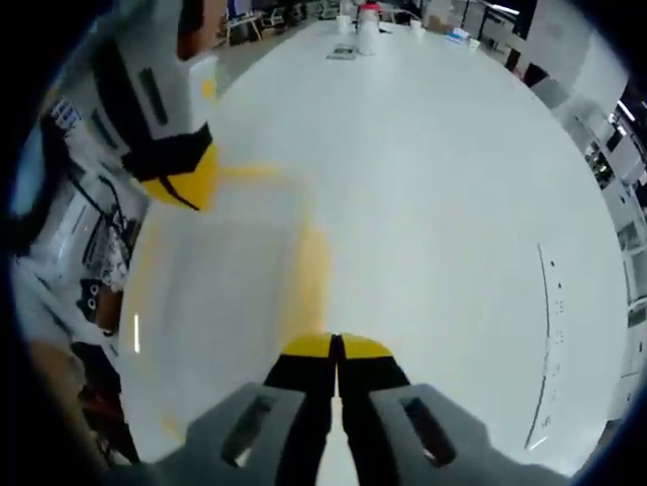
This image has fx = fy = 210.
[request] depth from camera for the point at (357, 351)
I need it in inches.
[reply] 3.5
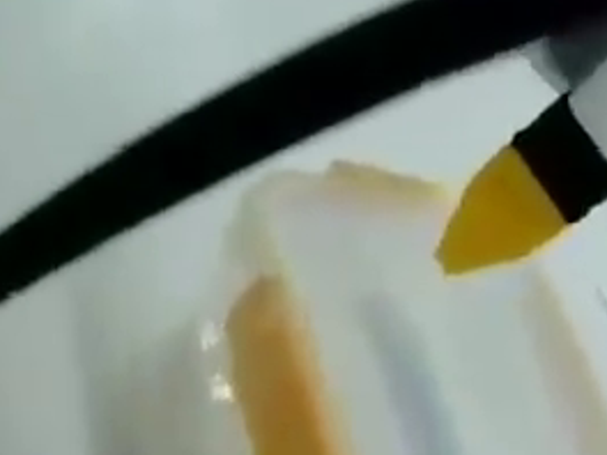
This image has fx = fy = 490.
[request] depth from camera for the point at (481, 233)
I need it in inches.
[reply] 5.6
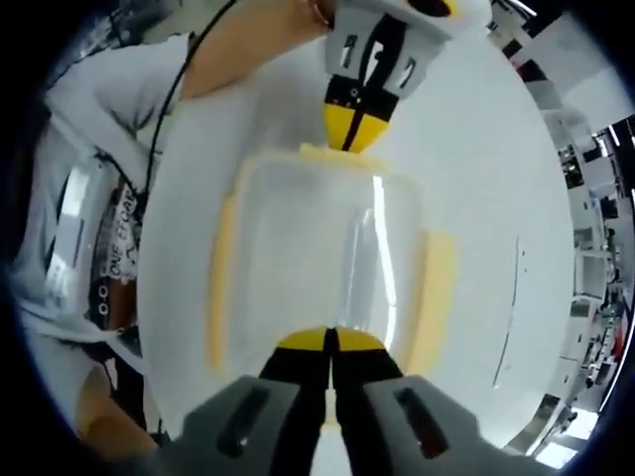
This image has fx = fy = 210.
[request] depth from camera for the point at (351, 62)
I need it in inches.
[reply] 3.9
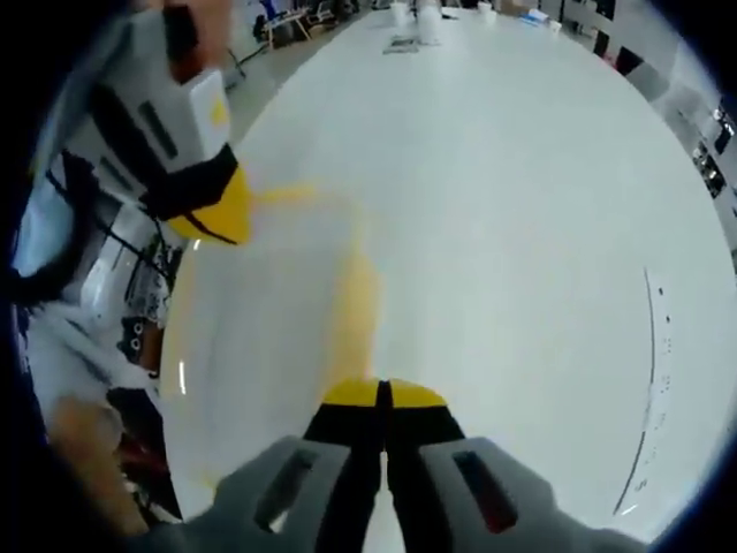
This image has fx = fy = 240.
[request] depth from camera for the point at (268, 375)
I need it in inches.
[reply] 7.0
